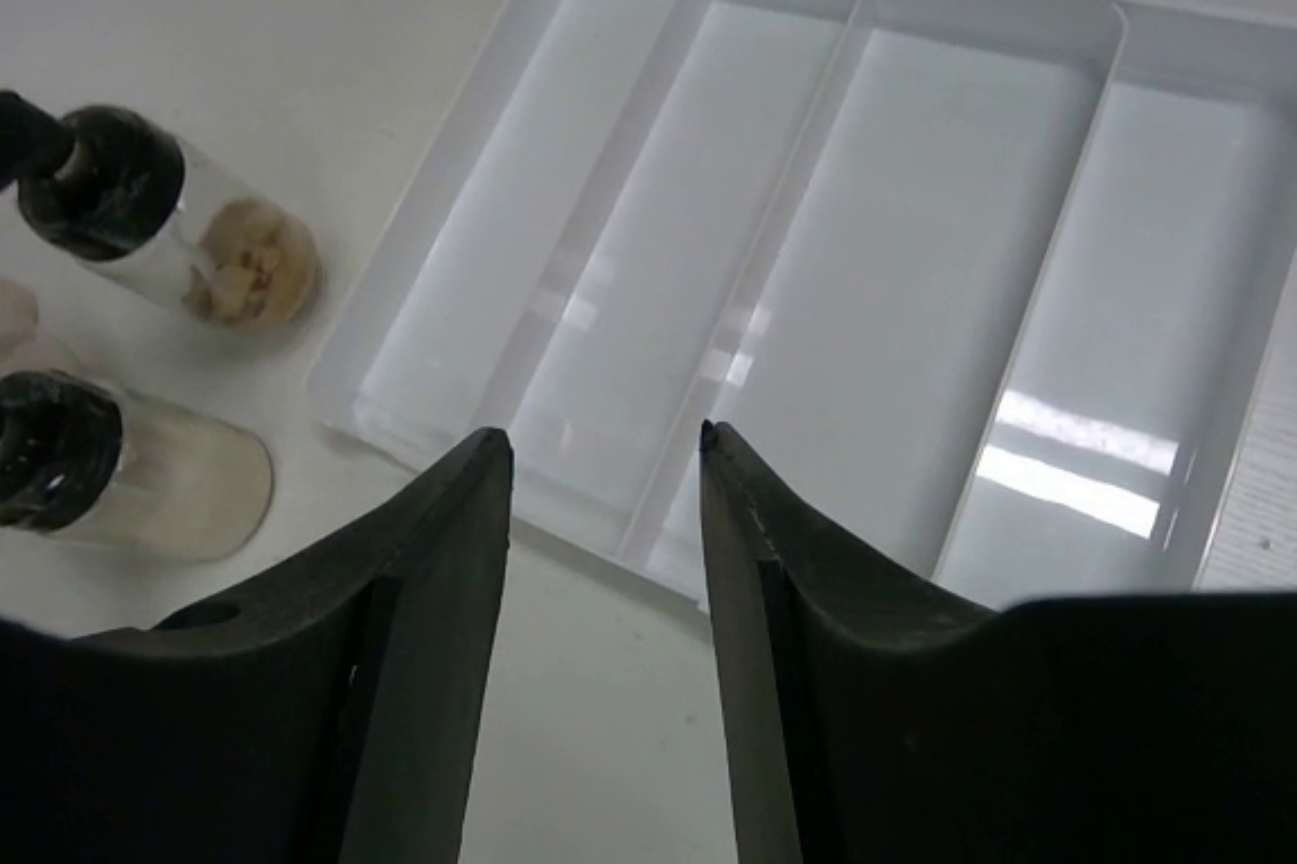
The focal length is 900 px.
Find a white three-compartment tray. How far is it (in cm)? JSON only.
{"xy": [950, 233], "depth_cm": 35.1}
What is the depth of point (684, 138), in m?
0.401
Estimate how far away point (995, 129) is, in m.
0.360
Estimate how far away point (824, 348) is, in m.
0.350
